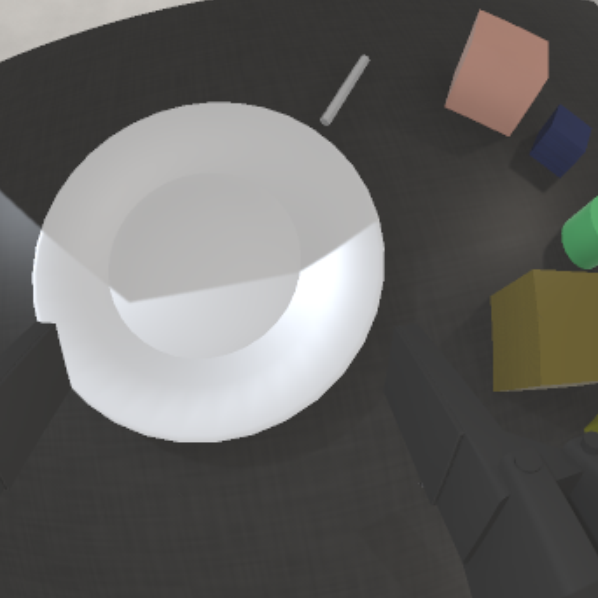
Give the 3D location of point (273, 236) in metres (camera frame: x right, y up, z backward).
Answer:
(-0.014, 0.033, -0.216)

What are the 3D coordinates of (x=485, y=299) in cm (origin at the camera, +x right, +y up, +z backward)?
(10.5, -0.3, -21.4)

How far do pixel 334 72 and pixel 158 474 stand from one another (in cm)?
27.6

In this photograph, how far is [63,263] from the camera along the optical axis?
0.20 m

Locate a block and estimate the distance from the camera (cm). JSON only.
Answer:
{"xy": [562, 331], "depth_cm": 16.2}

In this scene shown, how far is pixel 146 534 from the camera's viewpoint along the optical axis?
0.584 ft

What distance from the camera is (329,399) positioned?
200 millimetres

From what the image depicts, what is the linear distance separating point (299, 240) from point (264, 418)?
0.312ft

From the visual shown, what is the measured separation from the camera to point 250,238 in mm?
216

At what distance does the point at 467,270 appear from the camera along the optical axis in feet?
0.72

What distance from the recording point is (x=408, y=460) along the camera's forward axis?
19.2 cm

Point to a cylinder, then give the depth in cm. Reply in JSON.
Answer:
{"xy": [597, 233], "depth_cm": 19.0}

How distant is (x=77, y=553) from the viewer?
17.2 cm

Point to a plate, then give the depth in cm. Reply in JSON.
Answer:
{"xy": [210, 271], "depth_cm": 21.1}

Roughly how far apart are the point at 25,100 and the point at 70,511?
0.30 metres

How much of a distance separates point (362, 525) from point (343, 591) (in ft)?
0.13

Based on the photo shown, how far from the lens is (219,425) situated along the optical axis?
0.580ft
